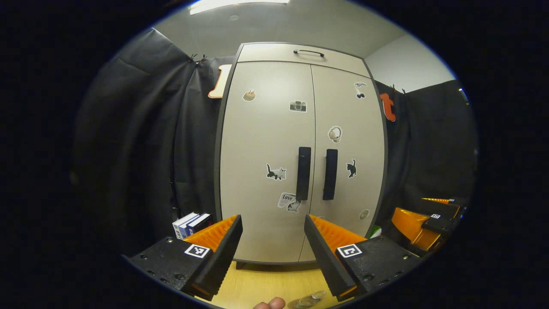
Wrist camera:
sensor-to-grey cabinet seen at <266, 128> distance: 13.5 inches
the grey cabinet seen at <266, 128> / the spot at <310, 236> distance: 11.5 inches
the spot at <228, 113> distance to camera: 13.5 inches
the spot at <244, 88> depth (from camera): 13.6 inches
the spot at <239, 117>/the spot at <310, 236> farther from lens: the spot at <239, 117>
line length the spot at <336, 62> to the spot at <244, 88>: 13.8 inches
